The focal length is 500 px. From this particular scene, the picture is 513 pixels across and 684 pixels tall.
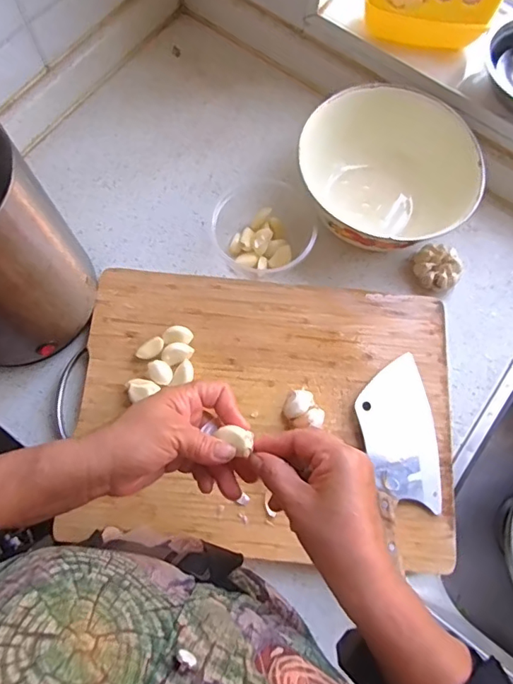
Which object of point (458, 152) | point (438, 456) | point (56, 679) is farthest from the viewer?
point (458, 152)

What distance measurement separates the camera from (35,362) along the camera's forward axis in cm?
54.0

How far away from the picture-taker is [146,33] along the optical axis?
700 mm

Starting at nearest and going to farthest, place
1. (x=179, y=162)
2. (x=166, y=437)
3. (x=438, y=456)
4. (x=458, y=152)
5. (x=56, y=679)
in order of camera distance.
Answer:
(x=56, y=679)
(x=166, y=437)
(x=438, y=456)
(x=458, y=152)
(x=179, y=162)

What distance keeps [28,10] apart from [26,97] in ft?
0.300

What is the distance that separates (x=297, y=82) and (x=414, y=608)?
65.6 centimetres

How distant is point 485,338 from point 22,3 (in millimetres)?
641

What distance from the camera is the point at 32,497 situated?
12.90 inches

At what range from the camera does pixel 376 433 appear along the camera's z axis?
1.681 ft

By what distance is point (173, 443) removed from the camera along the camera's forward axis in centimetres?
34.7

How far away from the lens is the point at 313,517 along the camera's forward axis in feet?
1.048

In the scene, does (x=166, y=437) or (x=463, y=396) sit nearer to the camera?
(x=166, y=437)

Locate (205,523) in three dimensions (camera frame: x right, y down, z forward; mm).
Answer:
(-50, 180, 492)

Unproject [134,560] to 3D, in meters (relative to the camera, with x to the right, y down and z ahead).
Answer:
(-0.072, 0.129, 0.294)

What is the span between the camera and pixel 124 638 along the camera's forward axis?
233mm

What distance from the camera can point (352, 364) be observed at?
0.544 metres

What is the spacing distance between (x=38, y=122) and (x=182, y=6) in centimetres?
27.7

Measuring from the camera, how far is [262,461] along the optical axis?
361mm

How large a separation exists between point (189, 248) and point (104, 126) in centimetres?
21.5

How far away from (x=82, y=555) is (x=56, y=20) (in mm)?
610

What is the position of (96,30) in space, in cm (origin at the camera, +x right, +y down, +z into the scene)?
(-20.6, -40.0, 64.0)

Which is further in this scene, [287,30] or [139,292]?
[287,30]

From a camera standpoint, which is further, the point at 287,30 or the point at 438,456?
the point at 287,30
